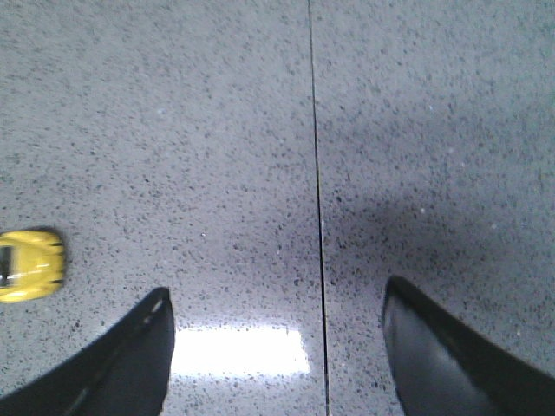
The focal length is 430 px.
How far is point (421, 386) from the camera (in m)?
0.091
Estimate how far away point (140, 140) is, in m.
0.302
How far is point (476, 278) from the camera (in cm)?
27.2
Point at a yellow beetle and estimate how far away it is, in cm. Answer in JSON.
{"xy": [31, 253], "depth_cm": 28.1}
